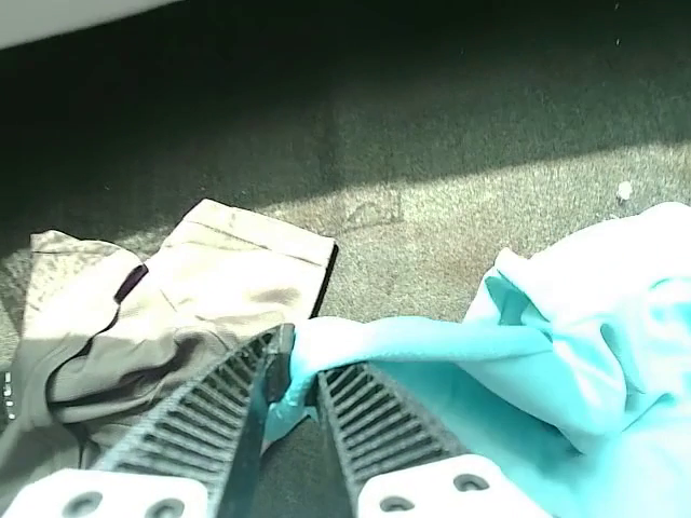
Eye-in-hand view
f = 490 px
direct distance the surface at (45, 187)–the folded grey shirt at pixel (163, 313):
14.6 cm.
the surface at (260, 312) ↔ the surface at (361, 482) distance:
23.0 cm.
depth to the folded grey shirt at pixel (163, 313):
31.1 cm.
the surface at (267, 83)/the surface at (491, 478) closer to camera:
The surface at (491, 478).
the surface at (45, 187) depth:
36.4 cm.
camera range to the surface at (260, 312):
30.3 cm.
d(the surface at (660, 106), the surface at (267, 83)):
23.2 cm.
